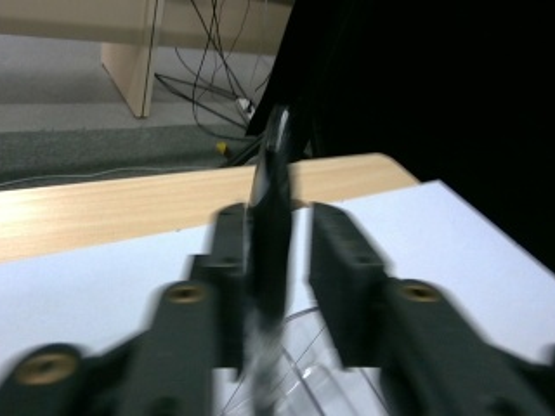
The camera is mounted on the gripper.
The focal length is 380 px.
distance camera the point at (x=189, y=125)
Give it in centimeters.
I'd say 175.9 centimeters.
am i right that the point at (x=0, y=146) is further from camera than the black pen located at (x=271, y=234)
Yes.
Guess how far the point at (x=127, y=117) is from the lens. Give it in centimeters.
164.3 centimeters, roughly.
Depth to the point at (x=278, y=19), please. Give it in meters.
The camera is 1.649 meters from the point at (x=278, y=19).
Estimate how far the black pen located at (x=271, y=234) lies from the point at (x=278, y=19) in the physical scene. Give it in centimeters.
roughly 176.3 centimeters
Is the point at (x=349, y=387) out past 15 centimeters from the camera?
Yes.
